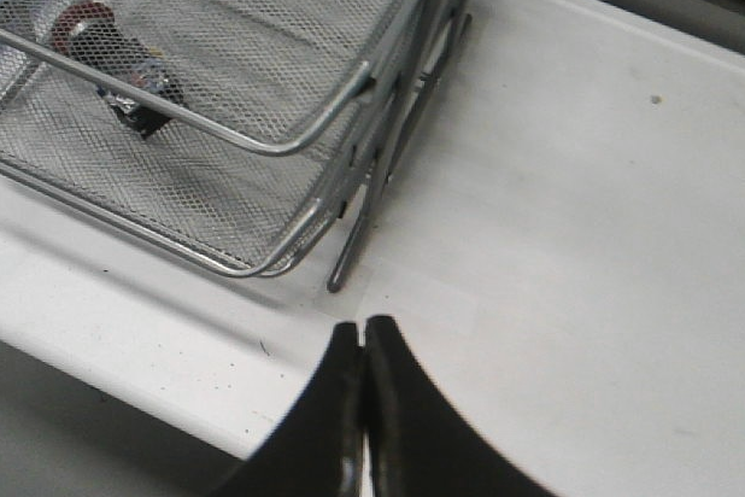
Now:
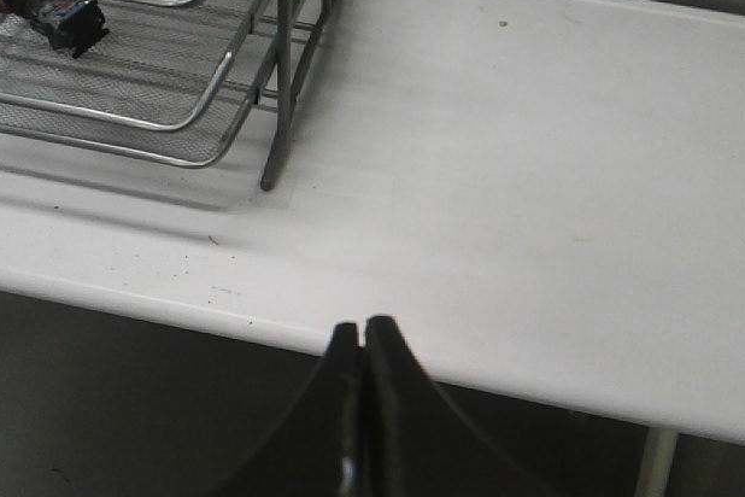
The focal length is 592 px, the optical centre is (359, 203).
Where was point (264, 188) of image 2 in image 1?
[331, 289]
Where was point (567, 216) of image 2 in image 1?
[674, 399]
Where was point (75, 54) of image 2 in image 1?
[145, 135]
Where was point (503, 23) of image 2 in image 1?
[655, 99]
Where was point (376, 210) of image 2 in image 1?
[452, 344]
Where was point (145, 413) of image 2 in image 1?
hidden
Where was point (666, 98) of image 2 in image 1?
out of view
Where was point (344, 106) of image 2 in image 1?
[441, 188]
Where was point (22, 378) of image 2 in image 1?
hidden
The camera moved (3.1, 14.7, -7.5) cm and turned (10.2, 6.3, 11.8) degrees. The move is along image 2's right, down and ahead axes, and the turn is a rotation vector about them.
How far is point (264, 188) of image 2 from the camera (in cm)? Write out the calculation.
Match in image 1: (331, 289)
Lens distortion: small
Without the rotation = (331, 289) rotated by (-10.2, -6.3, -11.8) degrees = (293, 413)
Disparity in y = 413 - 188 = 225 px
Pixels from centre = 413 - 203 = 210 px
Depth = (focal length × move down - pixels from centre × move ahead) / disparity = (592 × 14.7 - 210 × (-7.5)) / 225 = (8702.4 - (-1575)) / 225 = 10277.4 / 225 = 45.7 cm
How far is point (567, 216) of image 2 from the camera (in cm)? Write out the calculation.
Match in image 1: (674, 399)
Lens distortion: small
Without the rotation = (674, 399) rotated by (-10.2, -6.3, -11.8) degrees = (656, 444)
Disparity in y = 444 - 216 = 228 px
Pixels from centre = 444 - 203 = 241 px
Depth = (focal length × move down - pixels from centre × move ahead) / disparity = (592 × 14.7 - 241 × (-7.5)) / 228 = (8702.4 - (-1807.5)) / 228 = 10509.9 / 228 = 46.1 cm
